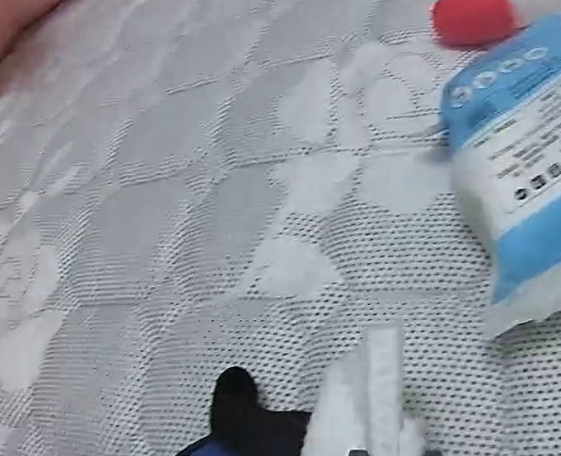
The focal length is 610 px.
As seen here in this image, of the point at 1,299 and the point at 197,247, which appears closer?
the point at 197,247

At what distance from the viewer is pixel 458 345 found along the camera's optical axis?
0.19 meters

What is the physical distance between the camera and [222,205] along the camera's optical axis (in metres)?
0.28

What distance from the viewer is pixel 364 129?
10.63 inches

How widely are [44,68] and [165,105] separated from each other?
0.19 m

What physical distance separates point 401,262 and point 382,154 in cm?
5.6

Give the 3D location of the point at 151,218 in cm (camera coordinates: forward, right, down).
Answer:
(29.4, -6.2, -0.5)

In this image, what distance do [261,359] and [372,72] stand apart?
15.3cm

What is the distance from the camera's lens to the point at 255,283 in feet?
0.80

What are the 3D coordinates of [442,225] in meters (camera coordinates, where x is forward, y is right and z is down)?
(0.223, 0.060, -0.001)

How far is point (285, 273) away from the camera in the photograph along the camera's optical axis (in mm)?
240

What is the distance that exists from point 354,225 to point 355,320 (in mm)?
42

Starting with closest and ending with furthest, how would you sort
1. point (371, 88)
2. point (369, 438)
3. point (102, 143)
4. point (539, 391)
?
point (369, 438) < point (539, 391) < point (371, 88) < point (102, 143)

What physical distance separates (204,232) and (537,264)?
0.15 meters

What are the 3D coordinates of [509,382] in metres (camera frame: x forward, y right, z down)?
(0.177, 0.071, 0.047)

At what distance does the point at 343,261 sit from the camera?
0.23 m

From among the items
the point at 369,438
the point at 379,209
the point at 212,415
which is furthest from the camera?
the point at 379,209

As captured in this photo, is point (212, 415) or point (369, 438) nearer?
point (369, 438)

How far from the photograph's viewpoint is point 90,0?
52.2 cm

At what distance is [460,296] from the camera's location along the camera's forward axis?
0.665ft

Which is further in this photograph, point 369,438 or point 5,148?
point 5,148

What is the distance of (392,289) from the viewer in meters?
0.21

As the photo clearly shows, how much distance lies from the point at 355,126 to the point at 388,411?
172mm
